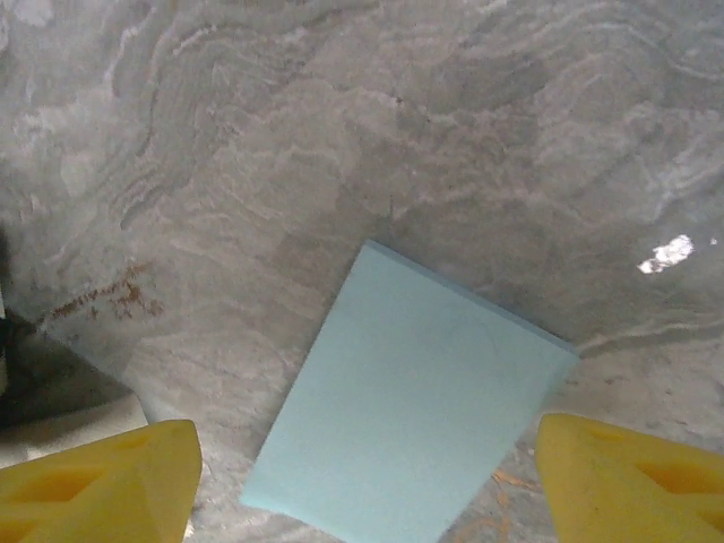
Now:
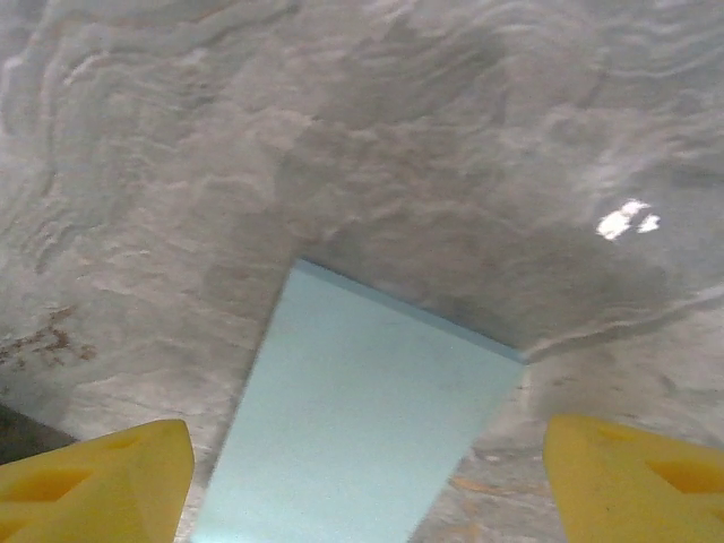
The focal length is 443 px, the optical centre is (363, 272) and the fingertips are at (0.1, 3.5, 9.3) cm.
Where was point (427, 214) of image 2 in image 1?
[497, 200]
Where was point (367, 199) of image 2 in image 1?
[441, 182]
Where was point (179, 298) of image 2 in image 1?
[249, 262]
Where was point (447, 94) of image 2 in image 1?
[531, 86]
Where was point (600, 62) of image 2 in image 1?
[687, 63]
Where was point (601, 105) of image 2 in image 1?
[682, 105]
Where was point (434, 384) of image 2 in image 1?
[486, 370]
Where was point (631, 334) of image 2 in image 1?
[689, 338]
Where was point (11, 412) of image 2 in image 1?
[77, 358]
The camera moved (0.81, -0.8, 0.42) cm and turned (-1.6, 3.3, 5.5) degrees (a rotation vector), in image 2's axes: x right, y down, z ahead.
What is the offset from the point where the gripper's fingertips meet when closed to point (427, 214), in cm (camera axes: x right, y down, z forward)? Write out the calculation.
Same point in image 1: (497, 200)
Lens distortion: small
Without the rotation = (497, 200) rotated by (1.6, -3.3, -5.5) degrees = (462, 177)
Shift in y = 177 - 214 = -37 px
Pixels from centre = 177 - 272 = -95 px
Depth = (focal length * move down - pixels from centre * move ahead) / shift = (443 * (-0.8) - (-95) * 0.42) / (-37) = (-354.4 - (-39.9)) / (-37) = -314.5 / (-37) = 8.5 cm
Right of the camera = (x - centre x) * depth / focal length = (427 - 363) * 8.5 / 443 = 1.2 cm
Down from the camera = (y - centre y) * depth / focal length = (214 - 272) * 8.5 / 443 = -1.1 cm
Offset = (right, down, depth) - fingertips = (1.2, -1.1, 8.5) - (0.1, 3.5, 9.3) = (1.1, -4.6, -0.8) cm
Between the fingers? no
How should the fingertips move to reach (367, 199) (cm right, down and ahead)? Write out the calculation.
Same point in image 1: (441, 182)
Lens distortion: small
Without the rotation = (441, 182) rotated by (1.6, -3.3, -5.5) degrees = (406, 164)
Shift in x = 406 - 367 = 39 px
Pixels from centre = 406 - 363 = 43 px
Depth = (focal length * move right - pixels from centre * move ahead) / shift = (443 * 0.81 - 43 * 0.42) / 39 = (358.83 - 18.06) / 39 = 340.77 / 39 = 8.7 cm
Right of the camera = (x - centre x) * depth / focal length = (367 - 363) * 8.7 / 443 = 0.1 cm
Down from the camera = (y - centre y) * depth / focal length = (199 - 272) * 8.7 / 443 = -1.4 cm
Offset = (right, down, depth) - fingertips = (0.1, -1.4, 8.7) - (0.1, 3.5, 9.3) = (0.0, -4.9, -0.6) cm
Between the fingers? no
